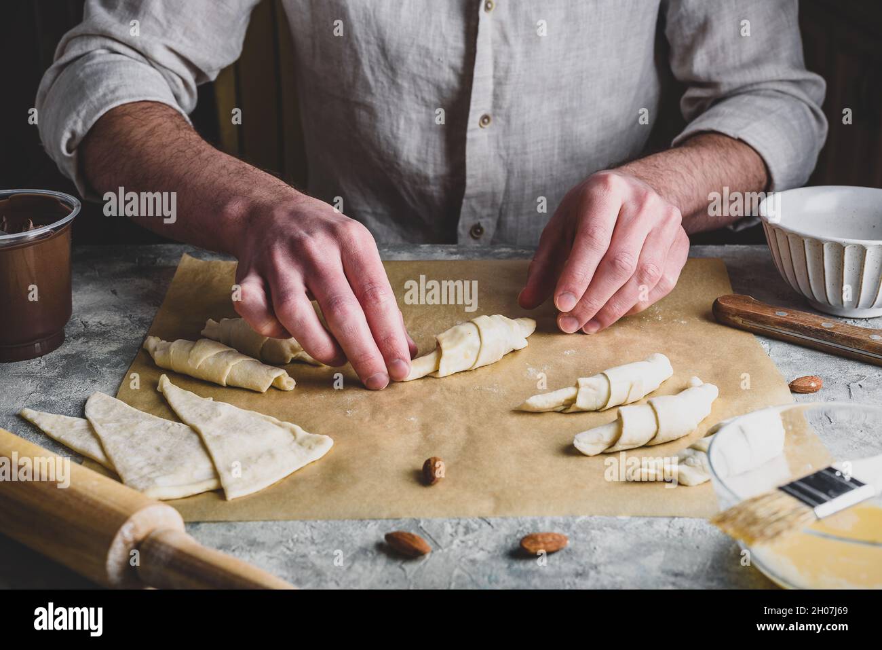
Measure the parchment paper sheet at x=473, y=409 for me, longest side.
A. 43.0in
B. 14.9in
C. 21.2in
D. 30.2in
B

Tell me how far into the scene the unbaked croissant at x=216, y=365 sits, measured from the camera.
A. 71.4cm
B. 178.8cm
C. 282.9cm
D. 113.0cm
A

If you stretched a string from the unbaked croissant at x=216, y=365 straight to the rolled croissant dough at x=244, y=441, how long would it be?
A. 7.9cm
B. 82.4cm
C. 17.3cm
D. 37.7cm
A

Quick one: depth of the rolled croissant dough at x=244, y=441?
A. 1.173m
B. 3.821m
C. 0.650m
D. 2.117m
C

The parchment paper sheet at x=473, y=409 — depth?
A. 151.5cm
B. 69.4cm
B

